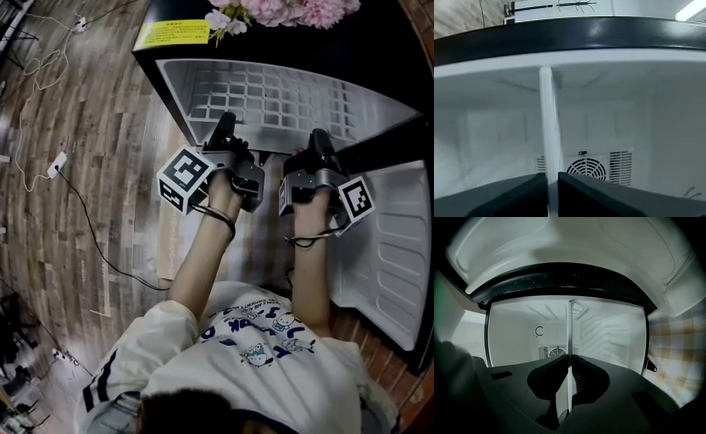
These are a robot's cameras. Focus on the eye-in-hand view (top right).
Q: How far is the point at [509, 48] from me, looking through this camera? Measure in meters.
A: 0.086 meters
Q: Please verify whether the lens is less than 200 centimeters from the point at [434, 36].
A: Yes
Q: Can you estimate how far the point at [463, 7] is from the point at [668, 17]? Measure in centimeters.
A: 328.9 centimeters
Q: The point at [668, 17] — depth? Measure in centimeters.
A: 239.1 centimeters
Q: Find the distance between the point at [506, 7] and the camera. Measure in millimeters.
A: 2425 millimeters
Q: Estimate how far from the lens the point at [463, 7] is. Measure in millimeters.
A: 1227 millimeters
